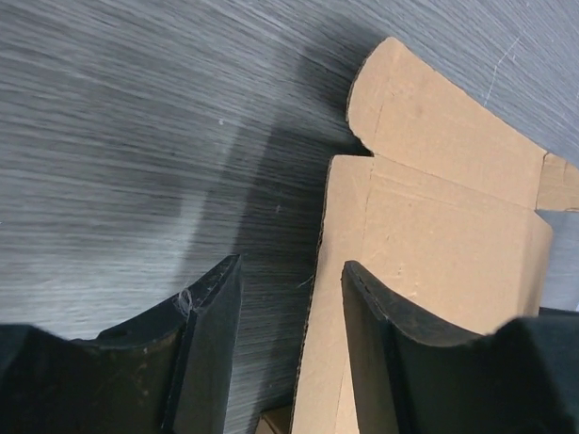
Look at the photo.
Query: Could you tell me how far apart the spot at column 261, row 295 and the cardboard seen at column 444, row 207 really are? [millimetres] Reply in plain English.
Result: It comes to 143 millimeters.
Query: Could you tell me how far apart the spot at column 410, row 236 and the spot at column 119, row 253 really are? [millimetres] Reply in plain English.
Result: It comes to 173 millimeters.
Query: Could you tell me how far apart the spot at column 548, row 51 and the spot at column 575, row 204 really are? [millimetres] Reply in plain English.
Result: It comes to 152 millimeters.
